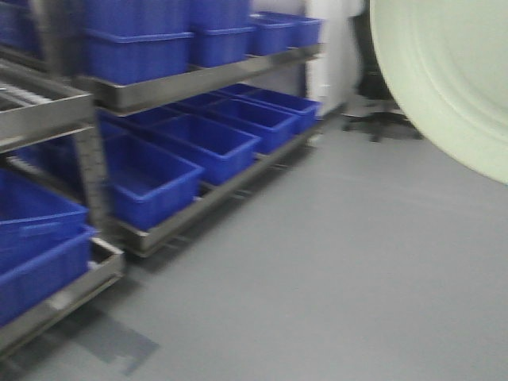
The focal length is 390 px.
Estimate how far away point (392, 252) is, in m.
1.660
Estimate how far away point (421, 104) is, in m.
0.246
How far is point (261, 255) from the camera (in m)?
1.710
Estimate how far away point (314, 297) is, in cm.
146.5
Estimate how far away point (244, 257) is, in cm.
170.7
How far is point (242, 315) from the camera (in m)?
1.364
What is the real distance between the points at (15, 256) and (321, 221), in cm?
132.1
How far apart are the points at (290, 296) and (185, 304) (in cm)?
38.9
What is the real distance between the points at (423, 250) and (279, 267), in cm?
63.2
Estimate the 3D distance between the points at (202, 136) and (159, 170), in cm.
51.1
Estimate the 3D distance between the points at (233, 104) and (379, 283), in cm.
164.3
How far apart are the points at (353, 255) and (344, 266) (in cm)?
8.0
